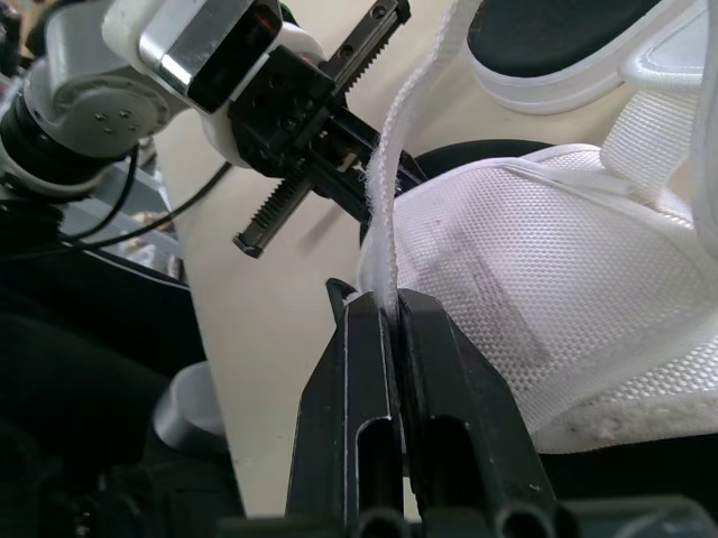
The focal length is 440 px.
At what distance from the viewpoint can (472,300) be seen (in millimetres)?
105

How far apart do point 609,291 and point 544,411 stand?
0.032m

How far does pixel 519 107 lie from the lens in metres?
0.183

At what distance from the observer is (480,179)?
133mm

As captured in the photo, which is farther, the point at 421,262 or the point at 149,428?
the point at 149,428

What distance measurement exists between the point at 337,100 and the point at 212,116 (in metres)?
0.047

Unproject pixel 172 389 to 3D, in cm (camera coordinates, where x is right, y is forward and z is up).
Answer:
(-18.0, 41.1, -11.2)

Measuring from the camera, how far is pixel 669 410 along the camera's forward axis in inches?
3.21

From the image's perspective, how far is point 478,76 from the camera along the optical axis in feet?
0.659

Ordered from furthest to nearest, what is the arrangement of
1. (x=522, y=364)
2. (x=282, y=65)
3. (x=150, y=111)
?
(x=150, y=111) → (x=282, y=65) → (x=522, y=364)

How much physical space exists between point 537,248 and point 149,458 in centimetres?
42.7

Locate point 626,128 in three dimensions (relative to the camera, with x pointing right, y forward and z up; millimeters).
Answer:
(74, 119, 40)

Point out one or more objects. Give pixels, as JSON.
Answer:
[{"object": "loose white strap", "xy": [384, 193]}]

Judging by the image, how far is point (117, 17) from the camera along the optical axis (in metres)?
0.133

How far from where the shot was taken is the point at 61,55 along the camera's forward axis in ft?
0.643

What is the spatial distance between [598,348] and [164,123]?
0.233m

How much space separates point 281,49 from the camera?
0.510 ft

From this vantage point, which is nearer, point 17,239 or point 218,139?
point 218,139
